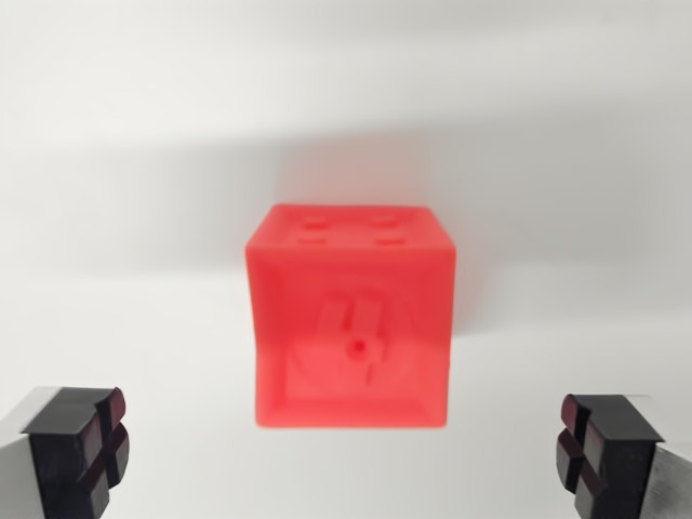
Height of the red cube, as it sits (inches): 2.2
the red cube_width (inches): 2.0
